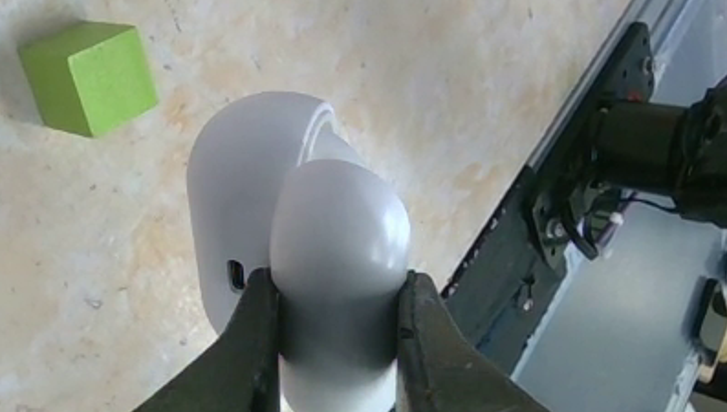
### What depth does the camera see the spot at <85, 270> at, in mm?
260 millimeters

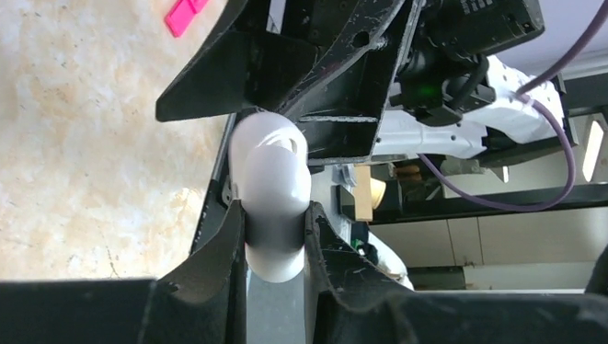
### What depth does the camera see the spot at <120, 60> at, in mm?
376 millimeters

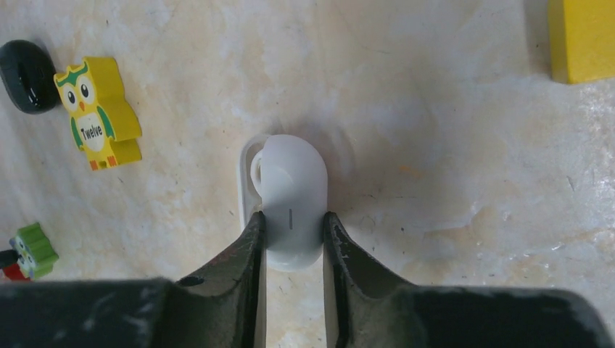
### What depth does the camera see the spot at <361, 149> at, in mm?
138 millimeters

